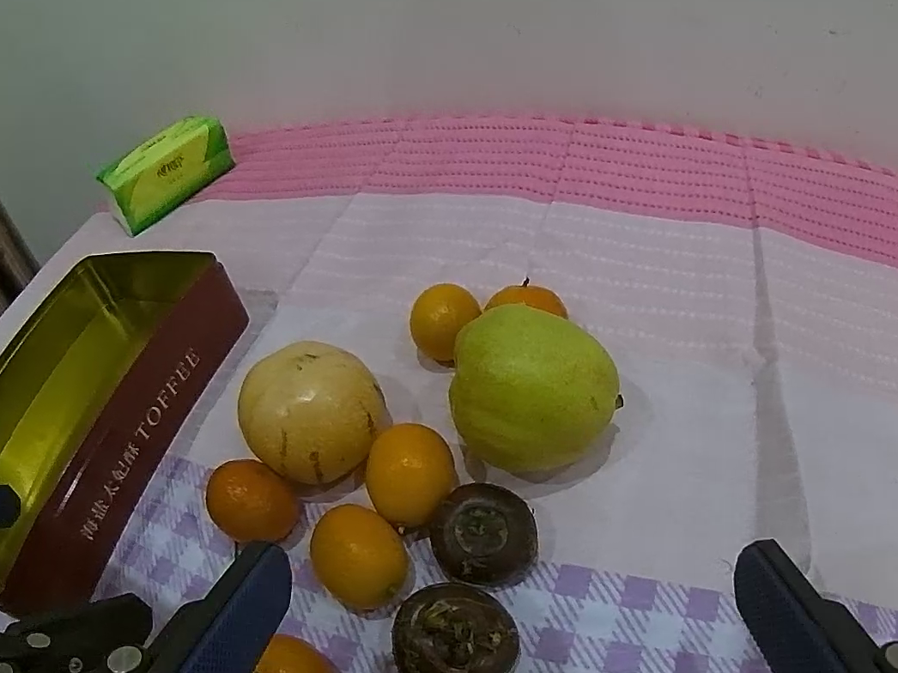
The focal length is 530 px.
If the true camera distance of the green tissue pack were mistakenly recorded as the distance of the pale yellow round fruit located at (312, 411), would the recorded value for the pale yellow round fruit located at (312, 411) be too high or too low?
too high

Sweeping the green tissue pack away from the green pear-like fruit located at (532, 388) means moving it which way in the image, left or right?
left

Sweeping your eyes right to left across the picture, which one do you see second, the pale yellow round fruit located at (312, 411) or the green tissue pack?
the green tissue pack

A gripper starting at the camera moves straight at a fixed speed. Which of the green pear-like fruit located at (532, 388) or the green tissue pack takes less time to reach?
the green pear-like fruit

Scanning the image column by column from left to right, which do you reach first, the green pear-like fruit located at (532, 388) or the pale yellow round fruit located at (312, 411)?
the pale yellow round fruit

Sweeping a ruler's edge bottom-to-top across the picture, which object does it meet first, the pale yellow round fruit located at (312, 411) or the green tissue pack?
the pale yellow round fruit

